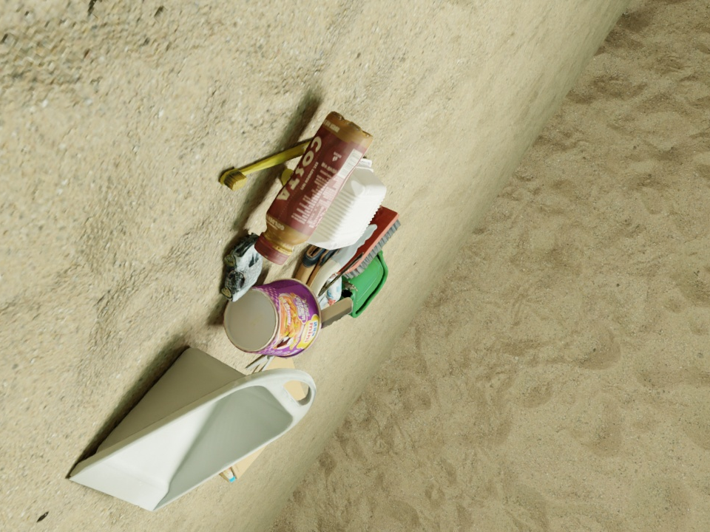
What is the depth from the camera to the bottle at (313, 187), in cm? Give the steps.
Opposite edges: (353, 123), (265, 258)
Real size across the view ≈ 17.8 cm
Size in the image = √((353 − 265)² + (258 − 123)²) = 161 px
Focal length ≈ 680 px
Distance from the camera = focal length × real size / size in the image = 680 × 17.8 / 161 = 75.2 cm
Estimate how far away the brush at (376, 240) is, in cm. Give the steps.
Opposite edges: (391, 209), (349, 277)
Real size across the view ≈ 13.8 cm
Size in the image = √((391 − 349)² + (277 − 209)²) = 80 px
Distance from the camera = focal length × real size / size in the image = 680 × 13.8 / 80 = 117.3 cm
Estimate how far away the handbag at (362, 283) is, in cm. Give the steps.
Opposite edges: (381, 250), (352, 317)
Real size across the view ≈ 14.3 cm
Size in the image = √((381 − 352)² + (317 − 250)²) = 73 px
Distance from the camera = focal length × real size / size in the image = 680 × 14.3 / 73 = 133.2 cm
